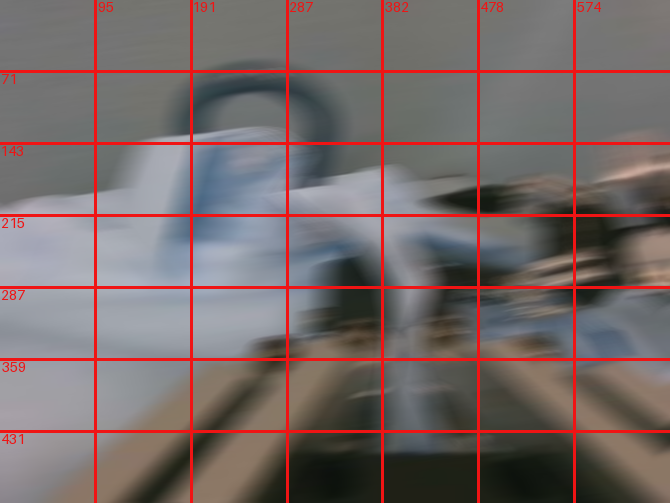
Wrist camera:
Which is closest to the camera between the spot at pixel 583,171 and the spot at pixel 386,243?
the spot at pixel 386,243
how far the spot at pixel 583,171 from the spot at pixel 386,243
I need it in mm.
533 millimetres
